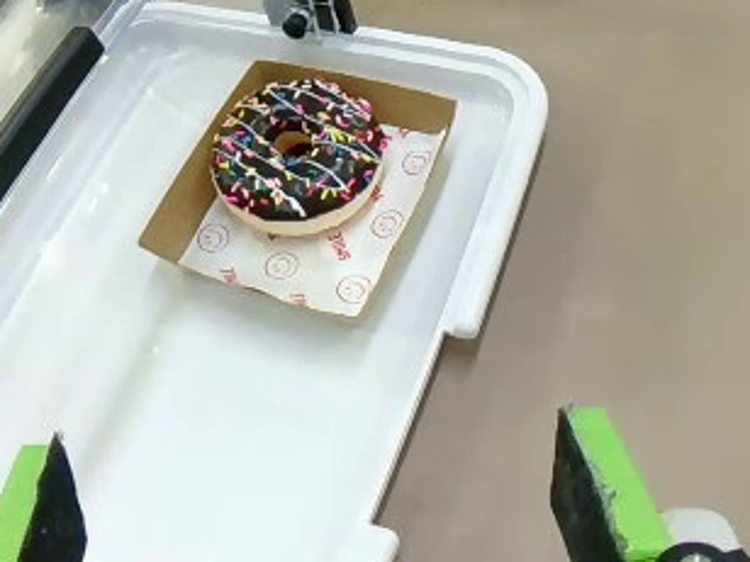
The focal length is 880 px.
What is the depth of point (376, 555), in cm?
35.3
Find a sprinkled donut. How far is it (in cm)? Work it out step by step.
Location: (298, 149)
Edge pixels: (258, 229), (335, 85)
Apparent size = √((335 - 258)² + (229 - 85)²) = 163 px
Physical size ≈ 9.2 cm
Distance = focal length × physical size / apparent size = 880 × 9.2 / 163 = 49.7 cm
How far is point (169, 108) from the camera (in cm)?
55.1
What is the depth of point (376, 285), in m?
0.43
